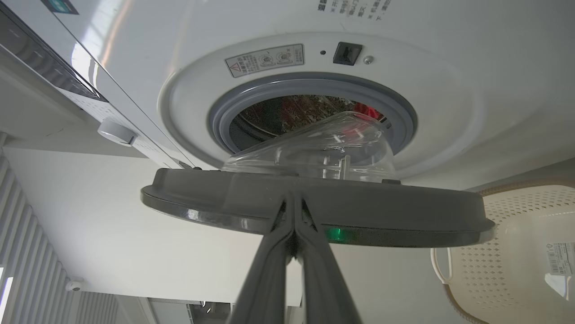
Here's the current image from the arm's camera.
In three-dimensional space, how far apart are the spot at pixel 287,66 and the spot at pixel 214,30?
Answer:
around 2.7 inches
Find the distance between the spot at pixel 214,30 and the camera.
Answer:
around 5.8 inches
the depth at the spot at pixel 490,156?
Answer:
around 12.7 inches
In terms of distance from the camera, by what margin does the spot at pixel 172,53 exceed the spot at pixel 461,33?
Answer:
around 1.5 inches
